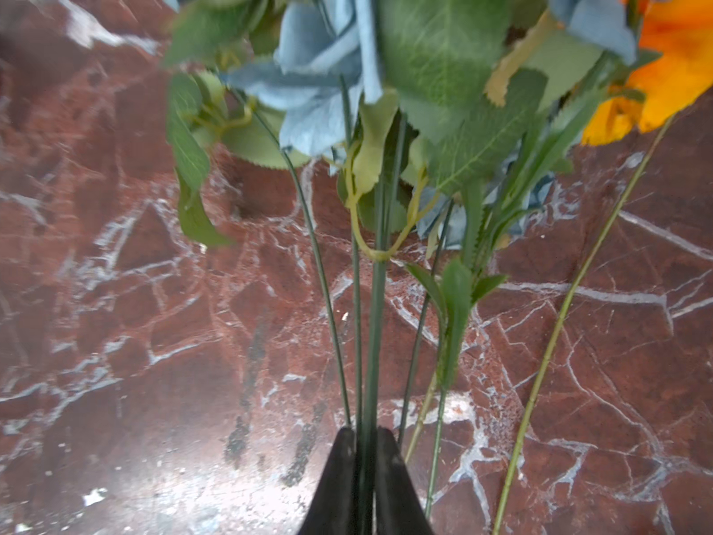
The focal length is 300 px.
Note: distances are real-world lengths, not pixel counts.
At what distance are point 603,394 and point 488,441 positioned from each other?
7.7 cm

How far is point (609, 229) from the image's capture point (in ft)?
0.62

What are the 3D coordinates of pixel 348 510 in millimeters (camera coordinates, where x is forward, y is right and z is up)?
(65, -2, -49)

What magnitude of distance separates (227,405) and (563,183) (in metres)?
0.25

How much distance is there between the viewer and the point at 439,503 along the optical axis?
7.28 inches

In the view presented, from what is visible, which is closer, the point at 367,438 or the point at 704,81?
the point at 367,438

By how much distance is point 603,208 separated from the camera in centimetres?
18.9

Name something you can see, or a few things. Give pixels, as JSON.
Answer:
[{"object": "orange bloom", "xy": [686, 60]}]

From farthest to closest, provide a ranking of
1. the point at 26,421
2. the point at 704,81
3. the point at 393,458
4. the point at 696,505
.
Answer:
the point at 26,421 > the point at 696,505 > the point at 704,81 > the point at 393,458

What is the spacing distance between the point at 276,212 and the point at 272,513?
17.9 cm

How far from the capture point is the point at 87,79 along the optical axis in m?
0.21

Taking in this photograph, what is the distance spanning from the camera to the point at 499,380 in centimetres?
18.7

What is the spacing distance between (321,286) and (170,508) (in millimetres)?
164

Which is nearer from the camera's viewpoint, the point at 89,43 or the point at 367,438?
the point at 367,438

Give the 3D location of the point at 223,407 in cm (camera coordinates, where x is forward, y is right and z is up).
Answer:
(19.5, -8.6, -8.4)

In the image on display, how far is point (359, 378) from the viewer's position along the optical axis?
0.620ft

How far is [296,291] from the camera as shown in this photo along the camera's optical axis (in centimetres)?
19.6

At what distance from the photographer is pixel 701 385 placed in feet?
0.59
